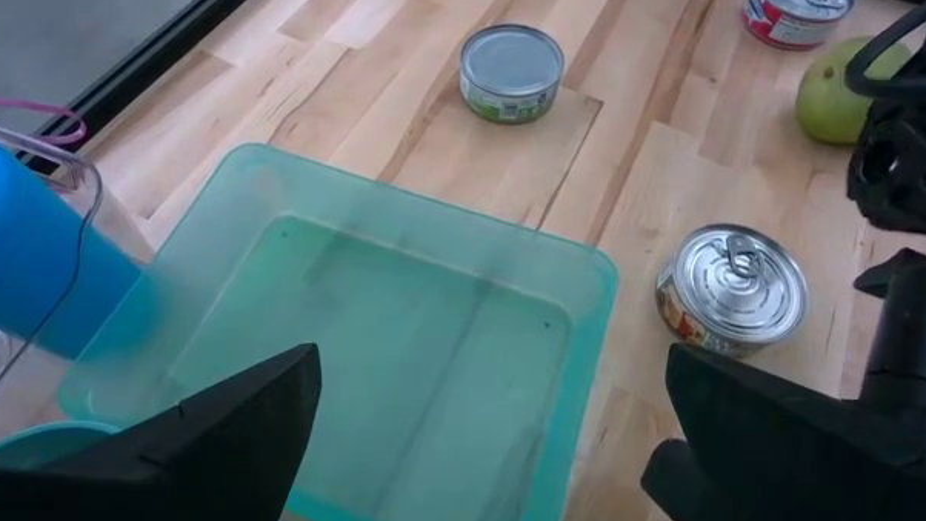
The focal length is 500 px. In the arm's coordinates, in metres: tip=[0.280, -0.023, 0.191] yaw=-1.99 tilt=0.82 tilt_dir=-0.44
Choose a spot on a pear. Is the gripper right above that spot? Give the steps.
Pear: at (832, 108)
Going straight down, the gripper lands at: (461, 467)
Gap right in the image ≈ 0.288 m
Gap up in the image ≈ 0.258 m
Image right, in the arm's axes = (cos(yaw), sin(yaw)) = (cos(-1.99), sin(-1.99)) = (-0.407, -0.913)
Image up, in the arm's axes = (-sin(yaw), cos(yaw)) = (0.913, -0.407)
Move = gap right · image right + gap up · image up = 0.288 · (-0.407, -0.913) + 0.258 · (0.913, -0.407) = (0.118, -0.368) m
New position = tip + move = (0.280, -0.023) + (0.118, -0.368) = (0.398, -0.391) m
Distance to move = √(0.118² + (-0.368)²) = 0.386 m
Lined up (within 0.02 m)? 0.386 ≥ 0.02, so no
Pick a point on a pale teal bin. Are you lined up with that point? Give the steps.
Pale teal bin: at (449, 303)
Going straight down, the gripper lands at: (461, 467)
Gap right in the image ≈ -0.008 m
Gap up in the image ≈ 0.106 m
Image right, in the arm's axes = (cos(yaw), sin(yaw)) = (cos(-1.99), sin(-1.99)) = (-0.407, -0.913)
Image up, in the arm's axes = (-sin(yaw), cos(yaw)) = (0.913, -0.407)
Move = gap right · image right + gap up · image up = -0.008 · (-0.407, -0.913) + 0.106 · (0.913, -0.407) = (0.100, -0.036) m
New position = tip + move = (0.280, -0.023) + (0.100, -0.036) = (0.380, -0.059) m
Distance to move = √(0.100² + (-0.036)²) = 0.106 m
Lined up (within 0.02 m)? 0.106 ≥ 0.02, so no
